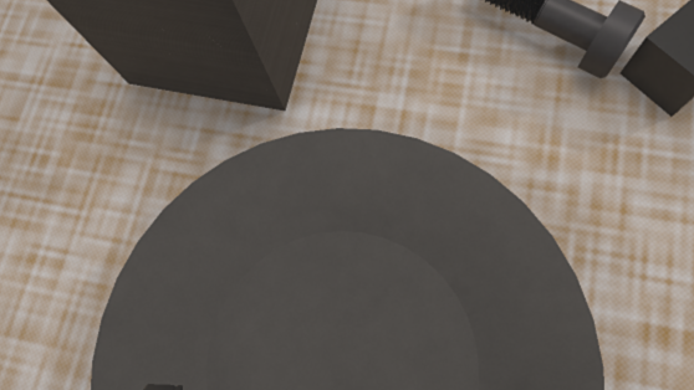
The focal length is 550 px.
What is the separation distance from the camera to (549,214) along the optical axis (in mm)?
232

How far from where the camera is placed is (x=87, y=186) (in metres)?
0.26

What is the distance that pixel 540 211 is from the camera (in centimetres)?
23.2

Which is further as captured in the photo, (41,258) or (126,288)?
(41,258)

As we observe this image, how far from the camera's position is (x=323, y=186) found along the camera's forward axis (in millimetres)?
233

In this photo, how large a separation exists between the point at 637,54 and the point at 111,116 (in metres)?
0.24

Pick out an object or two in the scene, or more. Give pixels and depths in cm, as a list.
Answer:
- block (683, 55): 21.6 cm
- bolt (562, 18): 23.4 cm
- plate (348, 293): 22.6 cm

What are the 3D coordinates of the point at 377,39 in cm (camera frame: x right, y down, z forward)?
(1.5, -7.4, 26.5)

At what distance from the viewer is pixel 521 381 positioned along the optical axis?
0.670ft

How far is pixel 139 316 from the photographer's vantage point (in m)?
0.22

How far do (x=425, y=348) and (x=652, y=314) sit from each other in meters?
0.09

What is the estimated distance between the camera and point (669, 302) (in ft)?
0.71

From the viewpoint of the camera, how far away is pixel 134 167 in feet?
0.85

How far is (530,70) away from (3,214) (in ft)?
0.83

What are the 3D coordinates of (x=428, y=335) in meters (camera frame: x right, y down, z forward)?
(0.032, 0.056, 0.218)

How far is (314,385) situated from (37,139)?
0.18m

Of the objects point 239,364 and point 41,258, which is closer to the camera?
point 239,364
